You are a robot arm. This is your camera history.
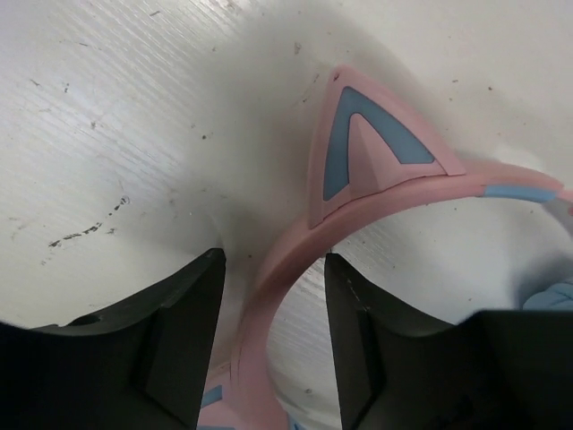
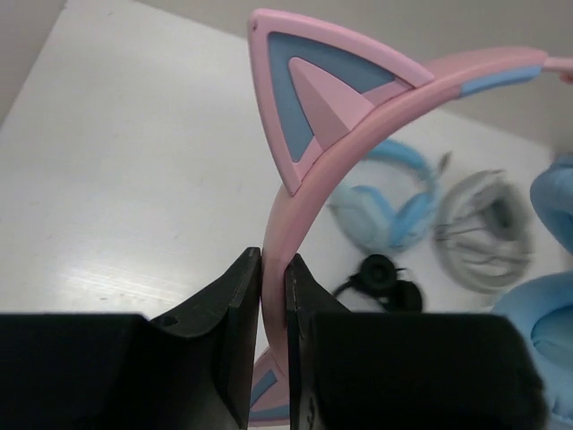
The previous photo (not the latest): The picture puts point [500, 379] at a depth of 3.3 cm.
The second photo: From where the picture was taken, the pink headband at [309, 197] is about 11.3 cm away.
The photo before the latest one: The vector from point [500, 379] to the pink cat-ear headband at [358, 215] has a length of 8.7 cm.
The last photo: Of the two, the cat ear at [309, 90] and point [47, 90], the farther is point [47, 90].
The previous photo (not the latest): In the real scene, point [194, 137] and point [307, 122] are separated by 4.1 cm, point to point.
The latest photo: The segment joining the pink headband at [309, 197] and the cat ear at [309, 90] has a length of 3.2 cm.
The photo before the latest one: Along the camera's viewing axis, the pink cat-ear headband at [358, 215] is 11.8 cm out.
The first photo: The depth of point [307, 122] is 12.8 cm.
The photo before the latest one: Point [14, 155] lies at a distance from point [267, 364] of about 14.2 cm.
